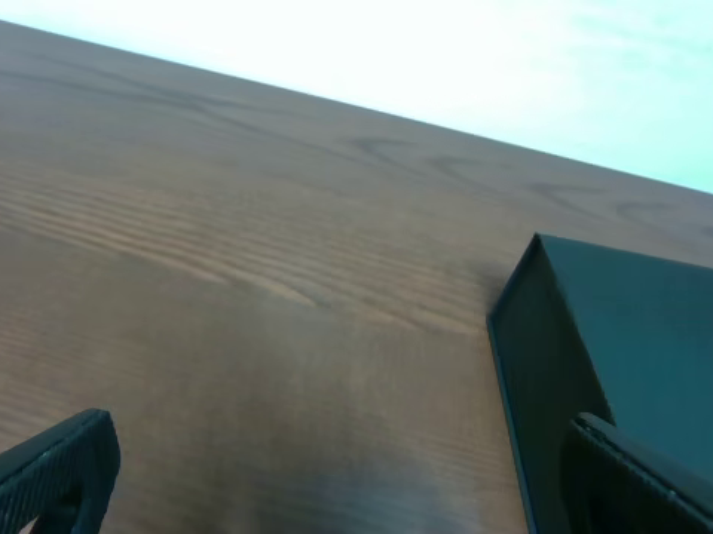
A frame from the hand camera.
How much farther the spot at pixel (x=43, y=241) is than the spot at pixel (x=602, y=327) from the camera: 7.3 centimeters.
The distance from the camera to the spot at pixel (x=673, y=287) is 28.8 centimeters.
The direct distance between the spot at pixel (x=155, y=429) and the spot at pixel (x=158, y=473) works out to 2.3 centimeters.
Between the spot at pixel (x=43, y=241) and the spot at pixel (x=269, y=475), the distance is 22.4 centimeters.
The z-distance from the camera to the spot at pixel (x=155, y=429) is 23.9 centimeters.
